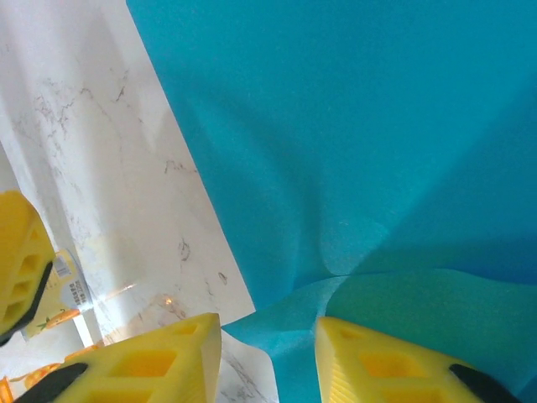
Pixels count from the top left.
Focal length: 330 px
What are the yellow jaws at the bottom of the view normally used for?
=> They are normally used for grasping and holding objects.
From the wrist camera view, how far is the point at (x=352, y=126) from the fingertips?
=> 6.1 cm
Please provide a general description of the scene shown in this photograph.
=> A large, thin teal sheet lies across a white, marble-patterned surface, with a raised fold near the yellow jaws at the bottom of the view. Part of another yellow piece appears at the left edge, near a package with a printed label. Soft shadows fall across the sheet and the surface.
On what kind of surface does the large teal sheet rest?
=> The teal sheet rests on a white surface with a grey marble pattern.
